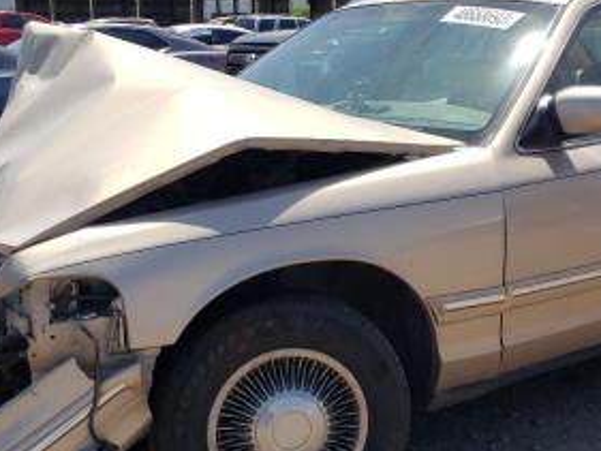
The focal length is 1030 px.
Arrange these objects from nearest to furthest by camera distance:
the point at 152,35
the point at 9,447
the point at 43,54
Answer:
the point at 9,447, the point at 43,54, the point at 152,35

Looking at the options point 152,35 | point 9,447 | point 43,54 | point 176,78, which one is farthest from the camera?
point 152,35

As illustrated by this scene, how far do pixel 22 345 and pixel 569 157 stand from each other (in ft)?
6.17

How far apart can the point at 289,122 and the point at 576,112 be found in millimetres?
957

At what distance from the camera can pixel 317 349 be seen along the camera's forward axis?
301cm

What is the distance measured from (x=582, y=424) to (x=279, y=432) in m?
1.51

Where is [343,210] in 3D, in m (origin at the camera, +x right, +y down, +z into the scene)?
(0.13, -0.04, 3.06)

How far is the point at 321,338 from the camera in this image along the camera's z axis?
3005 millimetres

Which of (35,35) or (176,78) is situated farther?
(35,35)

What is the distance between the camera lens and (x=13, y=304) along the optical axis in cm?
300

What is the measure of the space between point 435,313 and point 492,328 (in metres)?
0.25

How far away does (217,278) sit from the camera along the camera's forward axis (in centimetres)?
286

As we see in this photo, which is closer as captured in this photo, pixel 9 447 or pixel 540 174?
pixel 9 447

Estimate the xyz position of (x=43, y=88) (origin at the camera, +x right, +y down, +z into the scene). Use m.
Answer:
(-0.92, -0.49, 3.87)

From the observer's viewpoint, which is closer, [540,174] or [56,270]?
[56,270]

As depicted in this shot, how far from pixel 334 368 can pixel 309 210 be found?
476 millimetres

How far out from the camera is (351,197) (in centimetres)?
310

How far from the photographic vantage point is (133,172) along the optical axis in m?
2.98

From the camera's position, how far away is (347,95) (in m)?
3.97

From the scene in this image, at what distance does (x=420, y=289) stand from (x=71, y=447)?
3.71ft

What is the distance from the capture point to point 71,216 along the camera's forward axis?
2.93 meters

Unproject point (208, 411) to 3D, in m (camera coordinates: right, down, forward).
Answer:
(-0.25, 0.52, 2.90)

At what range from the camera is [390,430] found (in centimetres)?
313
